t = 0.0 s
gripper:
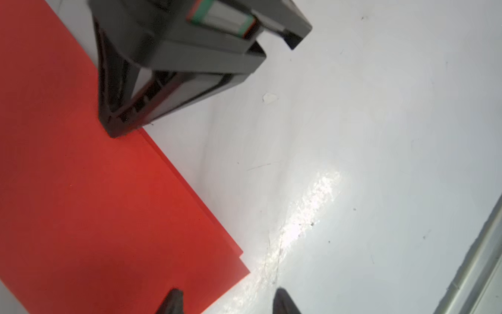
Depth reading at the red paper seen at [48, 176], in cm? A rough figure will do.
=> 13
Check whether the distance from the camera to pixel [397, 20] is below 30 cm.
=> yes
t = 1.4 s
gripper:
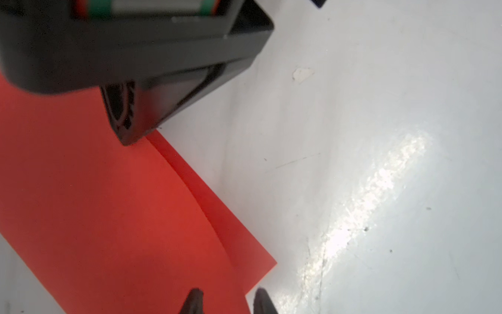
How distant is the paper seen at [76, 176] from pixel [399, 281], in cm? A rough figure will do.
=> 18
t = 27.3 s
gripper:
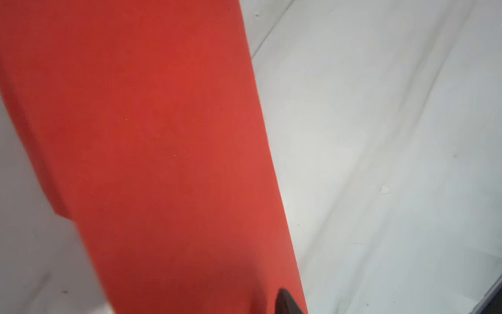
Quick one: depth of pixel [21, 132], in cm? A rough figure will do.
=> 8
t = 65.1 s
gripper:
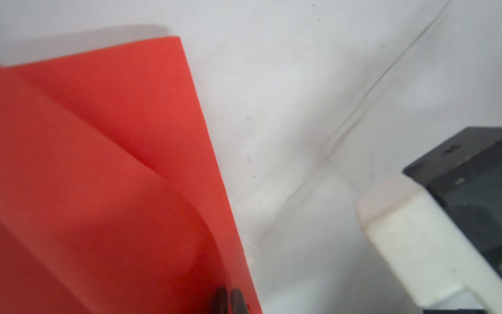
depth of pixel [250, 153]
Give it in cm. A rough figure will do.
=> 10
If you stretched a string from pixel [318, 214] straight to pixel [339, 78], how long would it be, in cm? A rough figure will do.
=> 6
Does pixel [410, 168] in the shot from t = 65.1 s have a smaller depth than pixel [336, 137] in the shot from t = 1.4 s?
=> yes
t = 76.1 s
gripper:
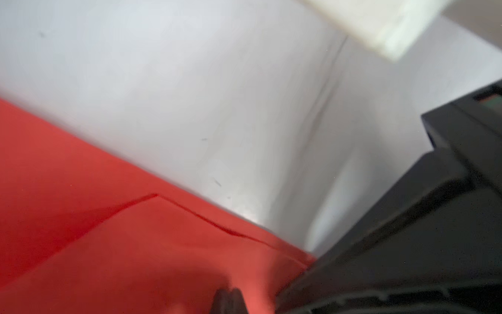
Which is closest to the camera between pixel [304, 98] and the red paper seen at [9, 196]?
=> red paper seen at [9, 196]
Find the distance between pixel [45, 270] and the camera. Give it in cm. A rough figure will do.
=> 7
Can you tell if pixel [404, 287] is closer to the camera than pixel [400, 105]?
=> yes
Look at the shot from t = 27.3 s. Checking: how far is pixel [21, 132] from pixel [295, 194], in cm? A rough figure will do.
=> 13
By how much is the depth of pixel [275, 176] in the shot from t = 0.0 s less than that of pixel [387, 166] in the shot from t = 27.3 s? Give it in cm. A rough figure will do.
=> 3
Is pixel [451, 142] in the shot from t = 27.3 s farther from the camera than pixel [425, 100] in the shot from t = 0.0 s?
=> yes
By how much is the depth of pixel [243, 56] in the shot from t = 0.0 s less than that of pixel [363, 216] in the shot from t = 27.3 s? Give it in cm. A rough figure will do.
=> 9
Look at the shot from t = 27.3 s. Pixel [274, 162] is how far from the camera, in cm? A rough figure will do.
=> 14
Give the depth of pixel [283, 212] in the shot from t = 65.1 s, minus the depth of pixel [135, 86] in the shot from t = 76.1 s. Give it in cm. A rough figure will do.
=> 3
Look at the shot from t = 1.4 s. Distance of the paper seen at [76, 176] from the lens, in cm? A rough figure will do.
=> 13
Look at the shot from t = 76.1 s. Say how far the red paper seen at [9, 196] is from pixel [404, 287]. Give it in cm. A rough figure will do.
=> 11
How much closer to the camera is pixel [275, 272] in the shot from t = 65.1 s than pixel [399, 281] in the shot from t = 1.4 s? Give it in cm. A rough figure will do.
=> 2
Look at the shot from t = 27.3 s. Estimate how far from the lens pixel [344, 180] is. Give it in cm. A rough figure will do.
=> 17
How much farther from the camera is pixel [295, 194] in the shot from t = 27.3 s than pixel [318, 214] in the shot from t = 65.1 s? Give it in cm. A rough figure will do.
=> 3
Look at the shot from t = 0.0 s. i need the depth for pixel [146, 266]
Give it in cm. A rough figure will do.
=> 13
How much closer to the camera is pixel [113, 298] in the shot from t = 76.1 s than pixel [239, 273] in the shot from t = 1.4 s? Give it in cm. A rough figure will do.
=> 5
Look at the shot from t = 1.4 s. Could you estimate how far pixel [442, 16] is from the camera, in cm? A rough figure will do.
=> 13
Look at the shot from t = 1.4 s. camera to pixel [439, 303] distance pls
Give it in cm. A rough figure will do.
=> 13
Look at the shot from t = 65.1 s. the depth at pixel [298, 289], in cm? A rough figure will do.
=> 12
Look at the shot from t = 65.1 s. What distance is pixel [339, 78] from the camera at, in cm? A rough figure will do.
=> 11
